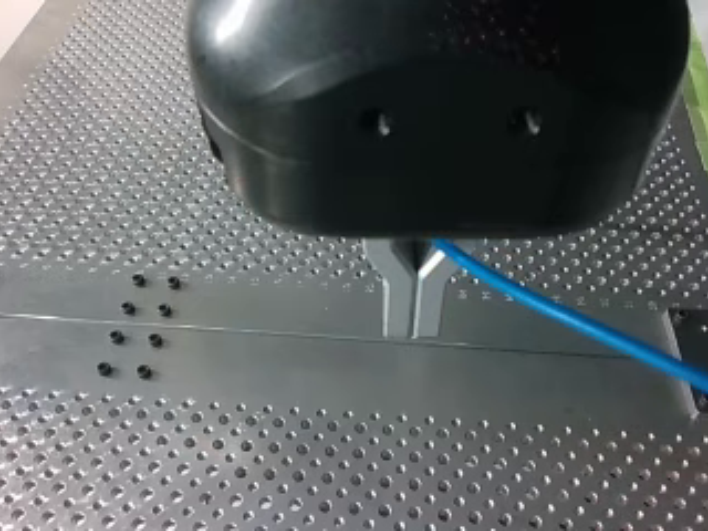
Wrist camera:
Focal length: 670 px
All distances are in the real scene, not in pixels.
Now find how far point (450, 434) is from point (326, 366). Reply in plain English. The vector from point (326, 366) to point (450, 434) has a length of 109 mm.
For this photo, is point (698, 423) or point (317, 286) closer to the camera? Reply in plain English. From the camera's viewpoint, the closer of point (698, 423) and point (317, 286) is point (698, 423).
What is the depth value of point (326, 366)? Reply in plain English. Relative to the camera, point (326, 366) sits at a depth of 521 mm.
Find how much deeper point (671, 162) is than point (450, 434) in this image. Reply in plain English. The depth offset of point (671, 162) relative to point (450, 434) is 211 mm.
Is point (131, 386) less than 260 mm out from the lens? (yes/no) No
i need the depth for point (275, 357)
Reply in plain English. From where the picture was taken, point (275, 357) is about 527 mm away.
